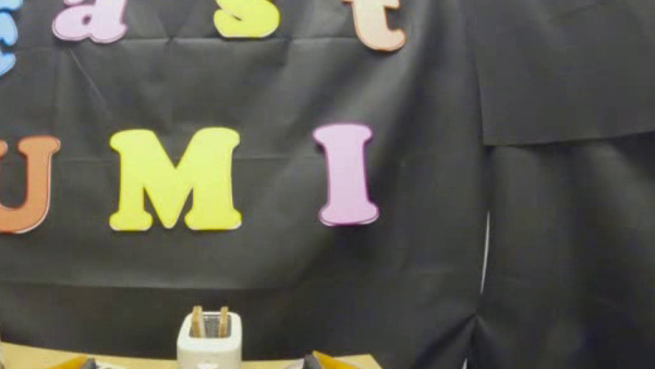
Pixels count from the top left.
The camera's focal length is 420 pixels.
Which is closer: the spot at pixel (240,282), the holder at (210,360)?
Answer:
the holder at (210,360)
So which is further, the spot at pixel (438,163) or the spot at pixel (264,312)?
Answer:
the spot at pixel (438,163)
Less than 200 centimeters from the camera: is that where the spot at pixel (268,239) is?
Answer:
yes
